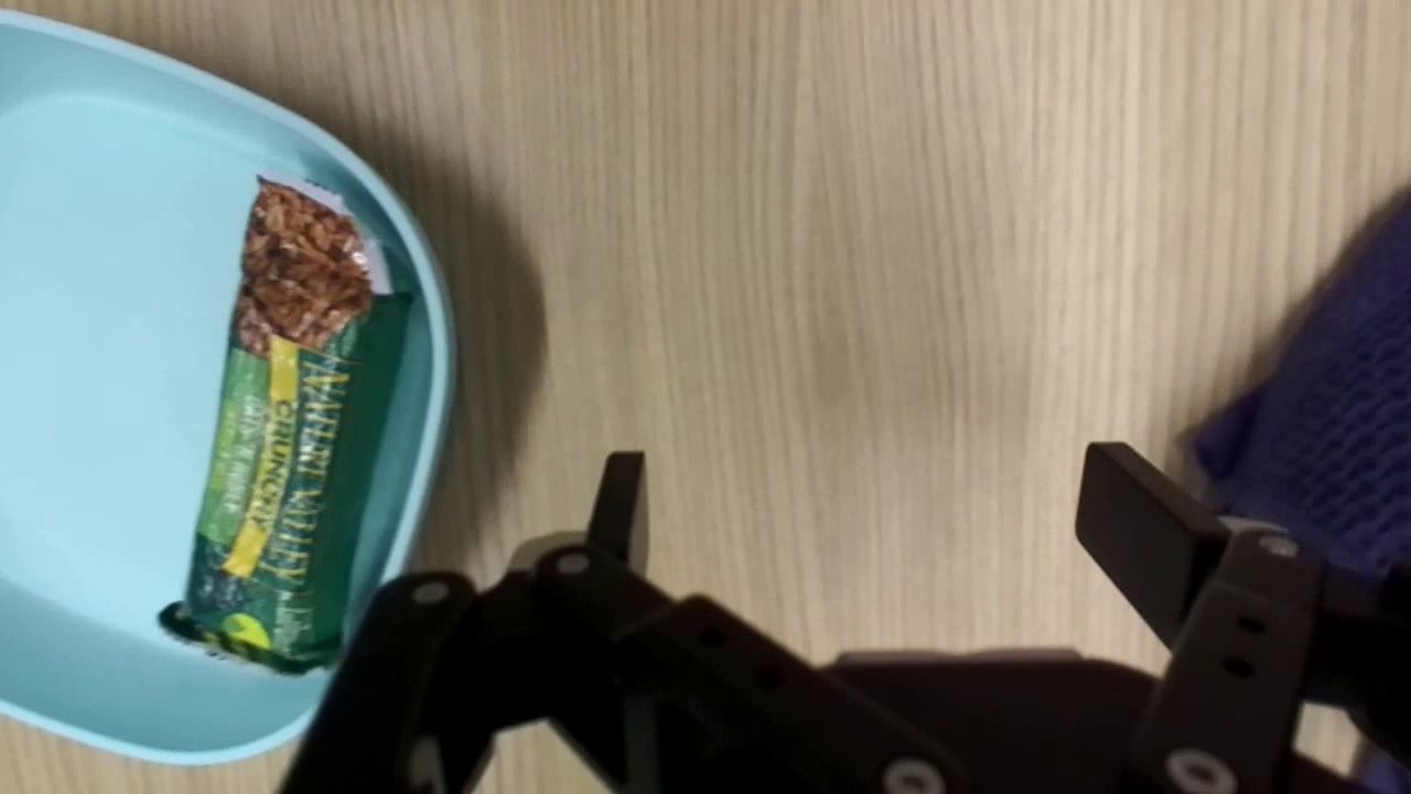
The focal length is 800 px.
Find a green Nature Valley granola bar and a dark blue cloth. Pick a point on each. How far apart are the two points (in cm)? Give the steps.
Green Nature Valley granola bar: pixel (321, 310), depth ≈ 20.0 cm
Dark blue cloth: pixel (1305, 448), depth ≈ 18.1 cm
Difference in the image plane ≈ 23.3 cm
Depth difference = 20.0 - 18.1 = 1.9 cm
Straight-line distance = sqrt(difference in the image plane^2 + depth difference^2) = sqrt(23.3^2 + 1.9^2) = 23.4 cm
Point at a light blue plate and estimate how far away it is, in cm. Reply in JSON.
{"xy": [139, 145], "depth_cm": 22.6}
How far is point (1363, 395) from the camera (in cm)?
17.8
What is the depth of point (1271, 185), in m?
0.204
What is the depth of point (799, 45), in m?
0.207
